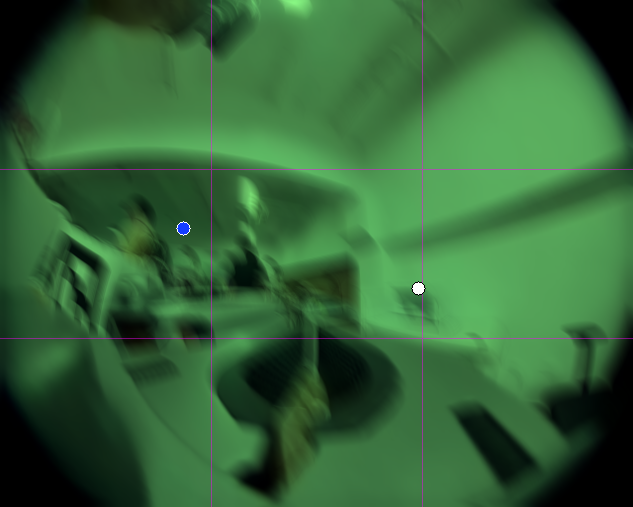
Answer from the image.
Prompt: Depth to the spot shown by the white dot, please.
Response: 0.96 meters

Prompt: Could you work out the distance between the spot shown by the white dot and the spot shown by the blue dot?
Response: 7.56 meters

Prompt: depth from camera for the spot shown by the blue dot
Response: 5.01 meters

